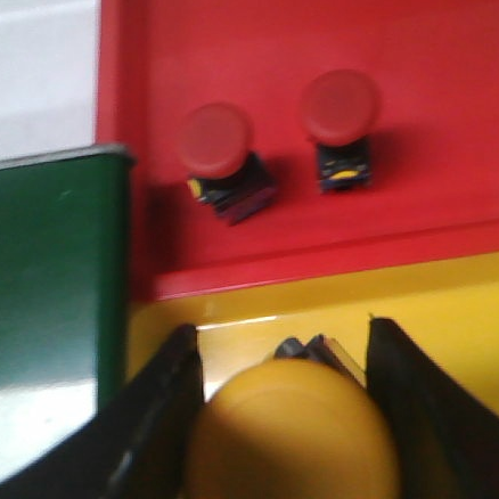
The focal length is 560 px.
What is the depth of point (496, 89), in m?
0.343
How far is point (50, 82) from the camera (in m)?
0.383
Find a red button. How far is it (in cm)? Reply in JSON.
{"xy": [341, 103], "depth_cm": 26.8}
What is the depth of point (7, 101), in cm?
38.2
